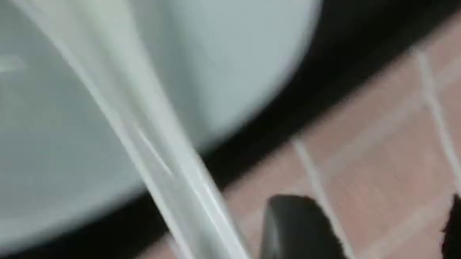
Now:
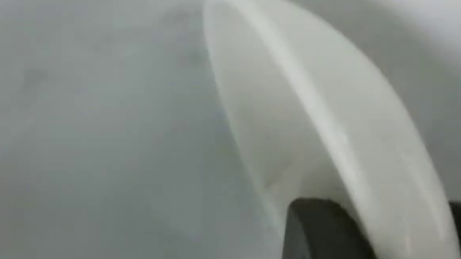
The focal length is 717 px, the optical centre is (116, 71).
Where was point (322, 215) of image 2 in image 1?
on the gripper
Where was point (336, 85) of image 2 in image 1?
out of view
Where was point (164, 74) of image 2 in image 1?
out of view
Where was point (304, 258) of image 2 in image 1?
on the gripper
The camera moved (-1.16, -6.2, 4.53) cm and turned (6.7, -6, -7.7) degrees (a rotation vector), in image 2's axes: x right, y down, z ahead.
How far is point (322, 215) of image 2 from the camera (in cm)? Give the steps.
Same point in image 1: it moves with the camera, so can't triangulate
Depth by eye: about 10.8 cm
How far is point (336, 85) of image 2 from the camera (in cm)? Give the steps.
Same point in image 1: out of view, so can't triangulate
Depth by eye: about 10.2 cm
